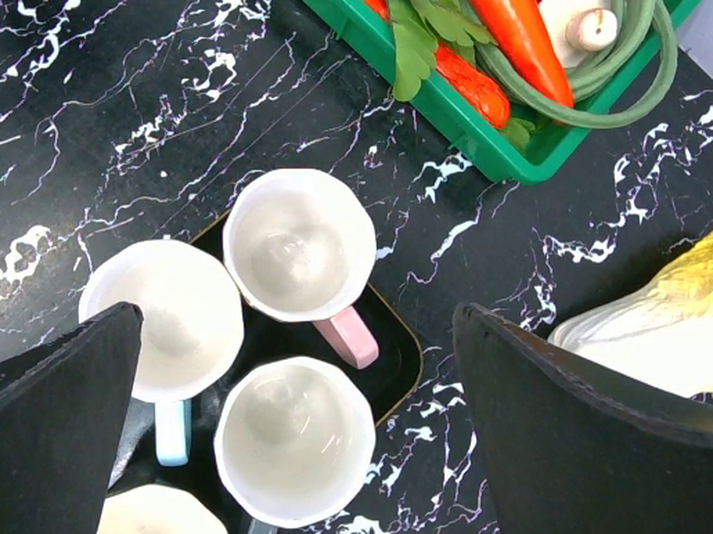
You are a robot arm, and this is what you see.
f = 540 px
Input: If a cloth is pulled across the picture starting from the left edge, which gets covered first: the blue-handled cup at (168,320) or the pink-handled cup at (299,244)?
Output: The blue-handled cup
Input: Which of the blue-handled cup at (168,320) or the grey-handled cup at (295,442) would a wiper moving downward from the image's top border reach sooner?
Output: The blue-handled cup
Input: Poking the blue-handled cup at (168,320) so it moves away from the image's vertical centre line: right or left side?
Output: Right
